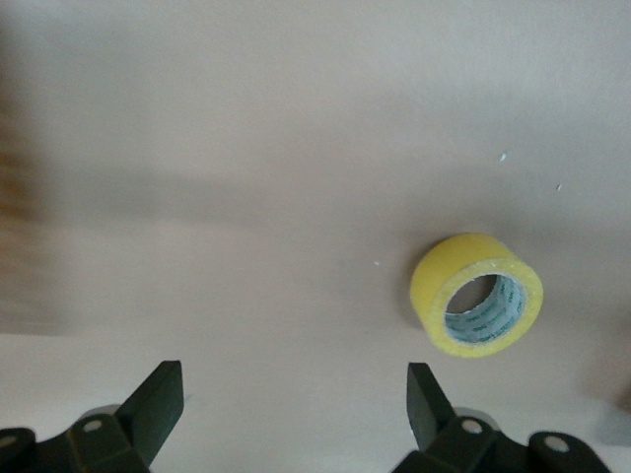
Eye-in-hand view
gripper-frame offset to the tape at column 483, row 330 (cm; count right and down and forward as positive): (17.2, 4.4, 20.7)
